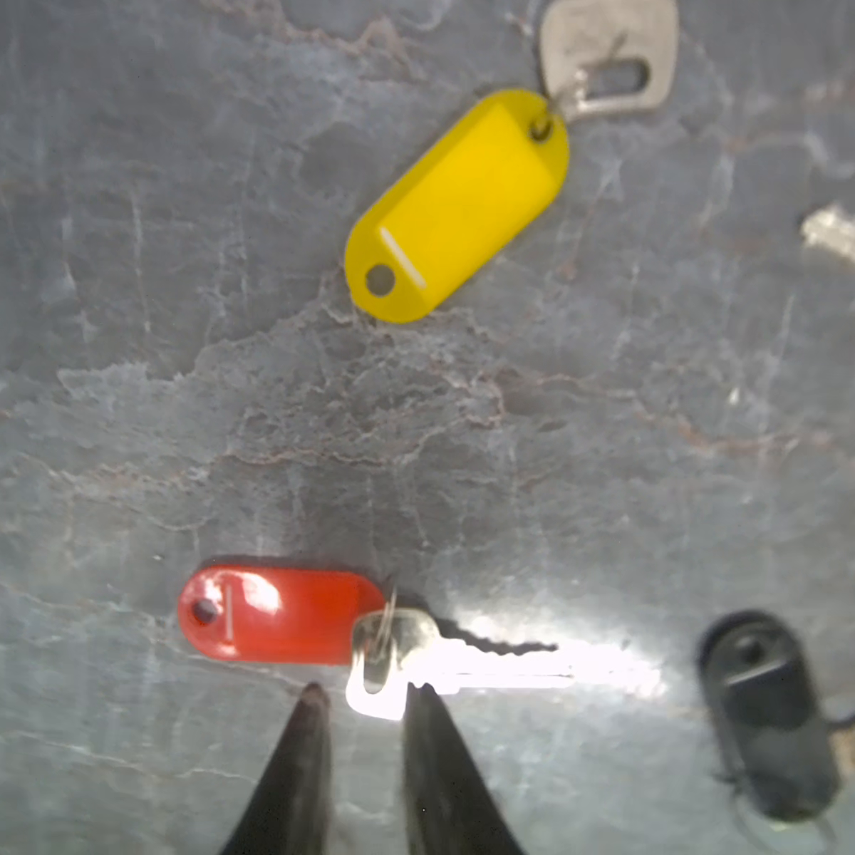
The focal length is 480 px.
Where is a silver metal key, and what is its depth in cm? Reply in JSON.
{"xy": [420, 657], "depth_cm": 11.2}
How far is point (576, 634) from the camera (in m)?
0.112
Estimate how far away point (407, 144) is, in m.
0.094
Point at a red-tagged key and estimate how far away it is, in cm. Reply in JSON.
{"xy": [254, 613], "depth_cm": 11.1}
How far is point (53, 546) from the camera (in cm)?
11.5
